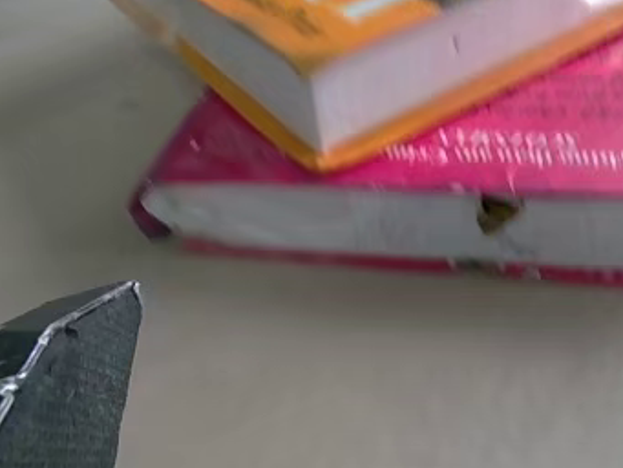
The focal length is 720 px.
The difference in camera distance, pixel x=543, y=370 minus pixel x=30, y=364, is 7.2 cm.
Between pixel x=265, y=242 and pixel x=592, y=457, the one that comes first in depth is pixel x=592, y=457.
In the depth comparison of pixel x=249, y=191 and pixel x=86, y=304, the closer one is pixel x=86, y=304.
Between pixel x=265, y=242 and pixel x=30, y=364, the distance is 11.2 cm.
Relative to the camera, pixel x=355, y=377 sits at a depth of 15.4 cm.
The real-world distance between pixel x=543, y=370 and pixel x=355, y=377 is approximately 3.9 cm.
Going straight from pixel x=249, y=191 to pixel x=592, y=457 covers 9.2 cm.
